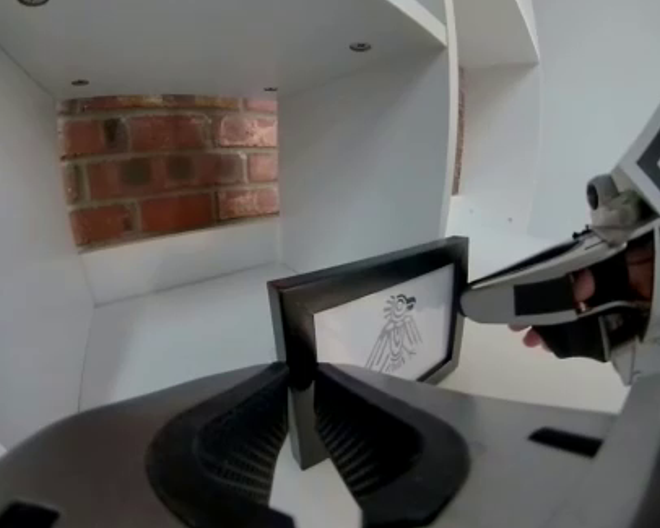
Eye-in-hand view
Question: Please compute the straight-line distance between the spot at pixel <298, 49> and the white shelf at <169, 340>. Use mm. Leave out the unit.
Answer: 258

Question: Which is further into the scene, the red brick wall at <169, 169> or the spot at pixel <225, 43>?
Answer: red brick wall at <169, 169>

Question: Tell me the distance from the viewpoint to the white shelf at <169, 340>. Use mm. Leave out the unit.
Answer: 187

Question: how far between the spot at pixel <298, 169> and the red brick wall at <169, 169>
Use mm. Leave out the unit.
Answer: 191

